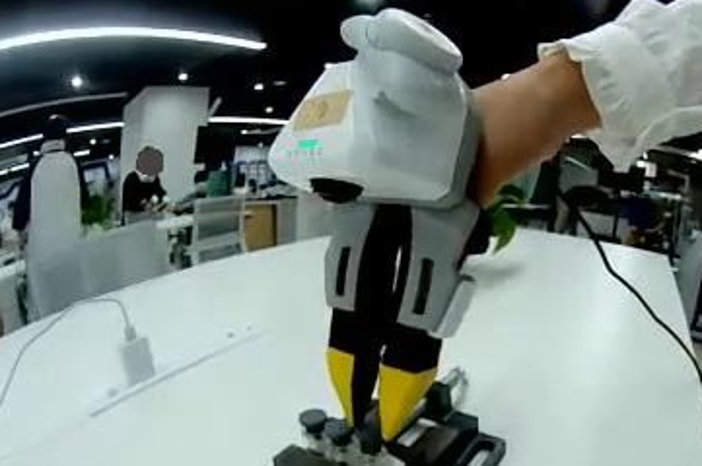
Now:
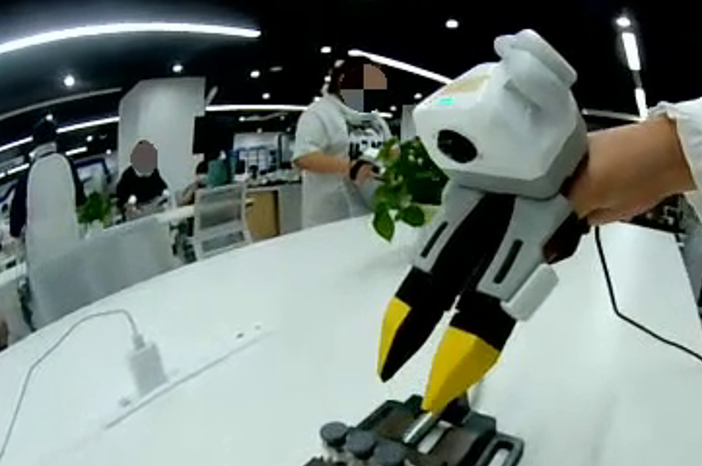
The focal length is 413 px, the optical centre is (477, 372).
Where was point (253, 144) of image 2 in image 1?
[254, 158]
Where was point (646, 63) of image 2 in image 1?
hidden
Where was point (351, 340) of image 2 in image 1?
hidden
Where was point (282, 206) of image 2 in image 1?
[280, 220]
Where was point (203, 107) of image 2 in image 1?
[206, 118]
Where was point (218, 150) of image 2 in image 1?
[219, 161]
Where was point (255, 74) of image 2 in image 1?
[259, 87]
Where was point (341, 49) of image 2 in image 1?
hidden
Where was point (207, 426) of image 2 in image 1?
[191, 417]
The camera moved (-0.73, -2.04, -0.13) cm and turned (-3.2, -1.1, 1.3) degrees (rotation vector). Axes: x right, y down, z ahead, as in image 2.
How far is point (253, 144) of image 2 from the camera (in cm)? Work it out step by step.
In image 1: (254, 158)
Lens distortion: too large to triangulate
Estimated depth ≈ 471.3 cm
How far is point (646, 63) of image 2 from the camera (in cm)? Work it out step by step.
In image 1: hidden, so can't triangulate
Estimated depth ≈ 362.6 cm
